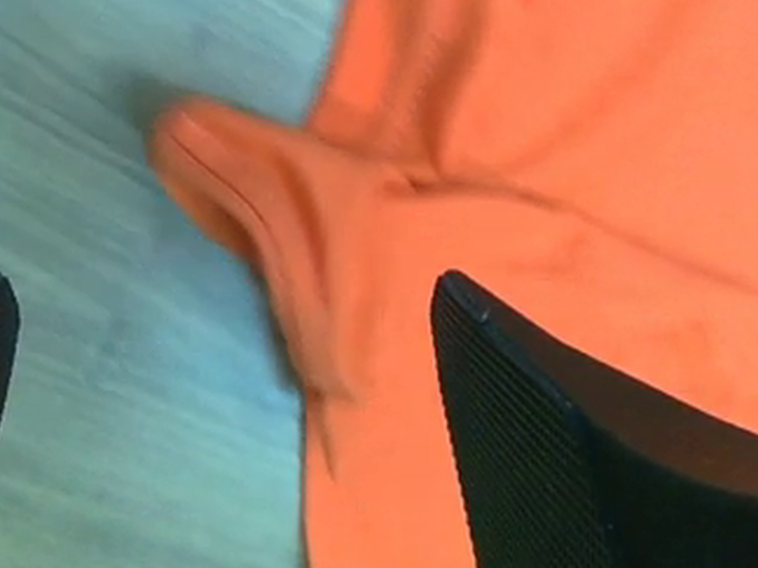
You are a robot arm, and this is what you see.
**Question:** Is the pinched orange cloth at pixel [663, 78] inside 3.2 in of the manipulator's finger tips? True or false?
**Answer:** False

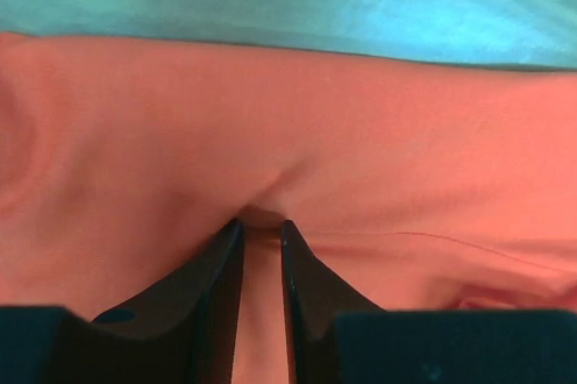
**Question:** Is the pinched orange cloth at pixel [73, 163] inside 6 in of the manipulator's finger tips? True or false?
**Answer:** True

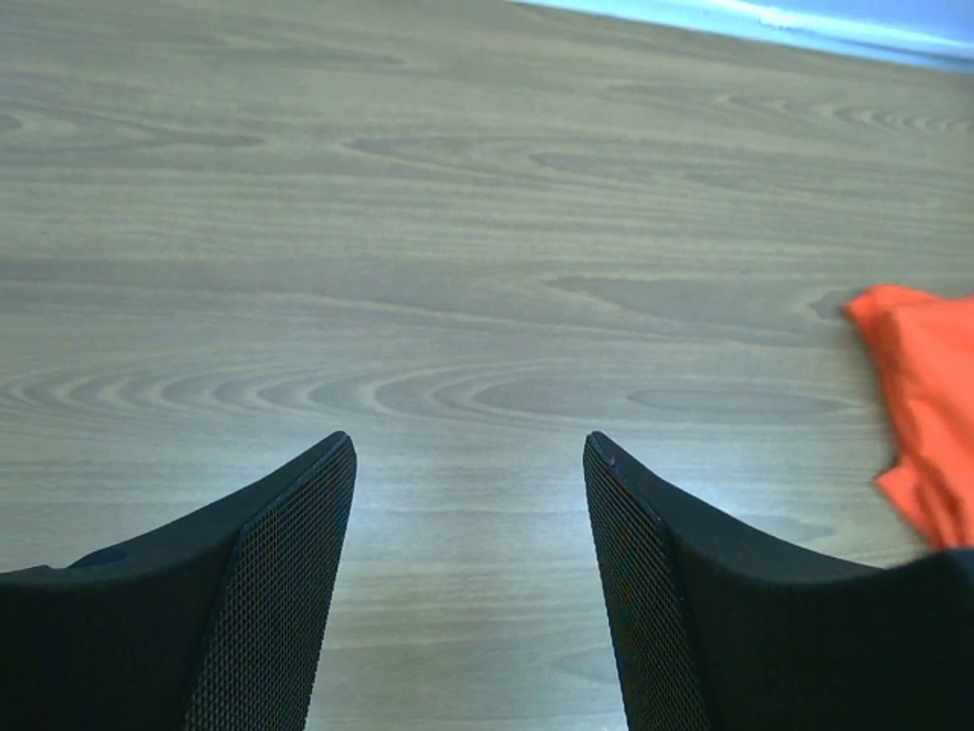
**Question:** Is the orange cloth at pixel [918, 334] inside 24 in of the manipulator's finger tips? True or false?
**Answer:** True

